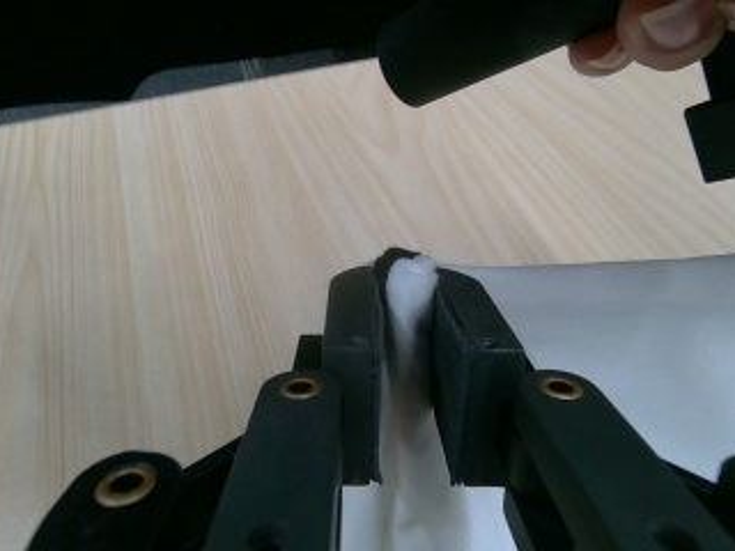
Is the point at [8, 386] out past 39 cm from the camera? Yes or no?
no
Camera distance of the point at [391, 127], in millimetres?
261 mm from the camera.
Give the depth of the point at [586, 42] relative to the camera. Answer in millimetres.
The point at [586, 42] sits about 106 mm away.
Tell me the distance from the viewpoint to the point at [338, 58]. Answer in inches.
It's 51 in away.
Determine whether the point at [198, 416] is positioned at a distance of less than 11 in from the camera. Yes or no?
yes
